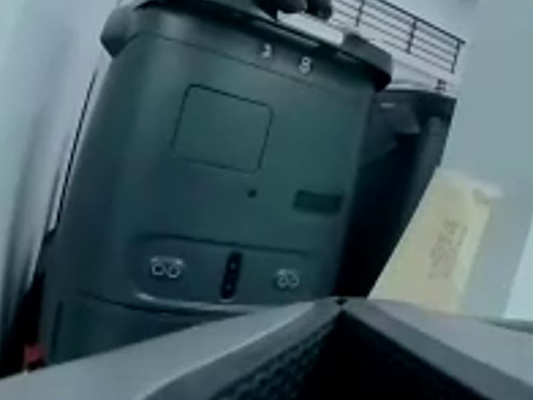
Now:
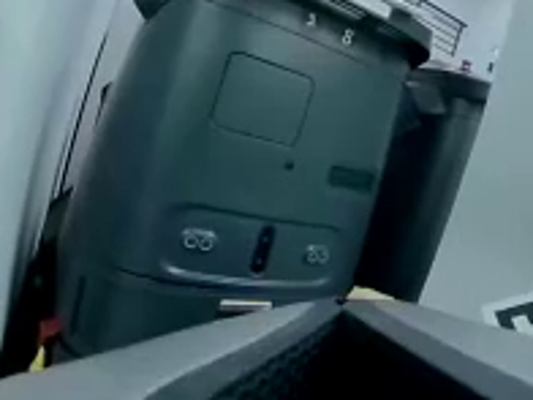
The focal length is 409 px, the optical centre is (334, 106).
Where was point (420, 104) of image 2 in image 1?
[394, 125]
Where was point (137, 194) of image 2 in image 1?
[107, 224]
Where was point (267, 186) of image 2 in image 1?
[232, 213]
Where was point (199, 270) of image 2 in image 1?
[170, 297]
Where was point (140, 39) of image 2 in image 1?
[107, 77]
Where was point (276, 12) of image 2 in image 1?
[232, 45]
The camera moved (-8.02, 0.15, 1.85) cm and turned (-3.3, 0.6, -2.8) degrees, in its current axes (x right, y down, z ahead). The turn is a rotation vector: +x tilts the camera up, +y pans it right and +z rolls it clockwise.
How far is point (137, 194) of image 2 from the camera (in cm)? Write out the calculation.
In image 1: (107, 224)
Lens distortion: too large to triangulate
Depth by eye ≈ 60.7 cm
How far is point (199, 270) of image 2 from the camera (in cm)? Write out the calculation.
In image 1: (170, 297)
Lens distortion: too large to triangulate
Depth by eye ≈ 63.9 cm
